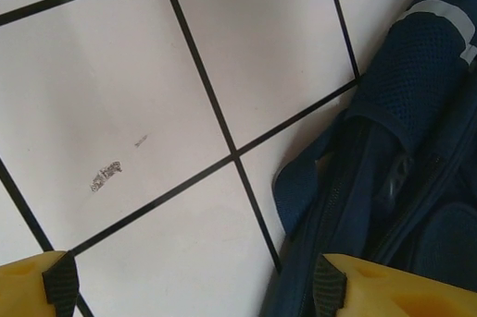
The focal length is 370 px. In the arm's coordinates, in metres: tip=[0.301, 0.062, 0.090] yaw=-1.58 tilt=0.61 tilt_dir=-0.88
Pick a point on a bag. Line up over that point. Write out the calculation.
Bag: pixel (398, 200)
Where the gripper would land: (109, 200)
Error right in the picture ≈ 0.156 m
Error up in the picture ≈ -0.012 m
Picture right, in the arm's axes = (cos(yaw), sin(yaw)) = (cos(-1.58), sin(-1.58)) = (-0.009, -1.000)
Picture up, in the arm's axes = (-sin(yaw), cos(yaw)) = (1.000, -0.009)
Move = error right × picture right + error up × picture up = 0.156 × (-0.009, -1.000) + (-0.012) × (1.000, -0.009) = (-0.013, -0.156) m
Target = tip + move = (0.301, 0.062) + (-0.013, -0.156) = (0.288, -0.094) m
Length of the move = √((-0.013)² + (-0.156)²) = 0.157 m
Lined up before the move (within 0.02 m)? 0.157 ≥ 0.02, so no
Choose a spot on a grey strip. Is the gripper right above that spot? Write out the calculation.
Grey strip: pixel (435, 6)
Where the gripper would land: (109, 200)
Error right in the picture ≈ 0.185 m
Error up in the picture ≈ 0.100 m
Picture right, in the arm's axes = (cos(yaw), sin(yaw)) = (cos(-1.58), sin(-1.58)) = (-0.009, -1.000)
Picture up, in the arm's axes = (-sin(yaw), cos(yaw)) = (1.000, -0.009)
Move = error right × picture right + error up × picture up = 0.185 × (-0.009, -1.000) + 0.100 × (1.000, -0.009) = (0.098, -0.186) m
Target = tip + move = (0.301, 0.062) + (0.098, -0.186) = (0.399, -0.124) m
Length of the move = √(0.098² + (-0.186)²) = 0.210 m
Lined up (within 0.02 m)? 0.210 ≥ 0.02, so no
